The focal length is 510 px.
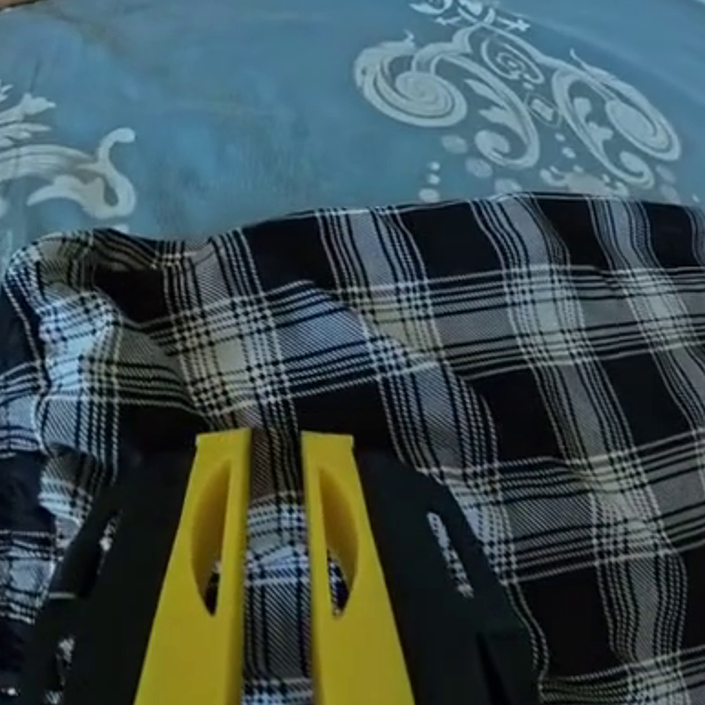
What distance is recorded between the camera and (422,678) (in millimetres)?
64

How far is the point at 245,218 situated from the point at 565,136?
20.5cm

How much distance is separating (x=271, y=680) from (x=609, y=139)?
0.35 meters

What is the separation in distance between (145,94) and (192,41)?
0.212ft

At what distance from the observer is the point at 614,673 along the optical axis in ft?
0.51

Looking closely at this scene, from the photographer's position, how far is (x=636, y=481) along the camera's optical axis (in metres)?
0.19

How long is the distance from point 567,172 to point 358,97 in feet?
0.41

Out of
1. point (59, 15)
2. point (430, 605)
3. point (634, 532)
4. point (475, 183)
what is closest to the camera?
point (430, 605)

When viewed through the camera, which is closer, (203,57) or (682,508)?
(682,508)

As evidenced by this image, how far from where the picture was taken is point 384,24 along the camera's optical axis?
13.11 inches

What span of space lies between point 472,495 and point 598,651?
0.253 ft

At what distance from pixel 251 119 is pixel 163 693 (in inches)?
10.83

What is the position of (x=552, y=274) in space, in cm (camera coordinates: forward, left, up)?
(23.1, -9.2, 3.8)

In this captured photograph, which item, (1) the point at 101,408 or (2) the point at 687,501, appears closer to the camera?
(1) the point at 101,408

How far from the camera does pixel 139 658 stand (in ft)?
0.20

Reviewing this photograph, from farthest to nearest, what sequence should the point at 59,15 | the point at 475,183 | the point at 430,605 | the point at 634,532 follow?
the point at 59,15, the point at 475,183, the point at 634,532, the point at 430,605

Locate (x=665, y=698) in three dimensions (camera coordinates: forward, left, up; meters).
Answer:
(0.151, -0.129, -0.124)

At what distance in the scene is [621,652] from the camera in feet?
0.52

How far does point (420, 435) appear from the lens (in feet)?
0.62

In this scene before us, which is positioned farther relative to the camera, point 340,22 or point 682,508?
point 340,22

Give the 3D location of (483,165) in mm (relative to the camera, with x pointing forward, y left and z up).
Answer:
(272, -72, 102)

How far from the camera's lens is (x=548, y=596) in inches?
6.56

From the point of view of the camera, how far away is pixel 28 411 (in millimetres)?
149
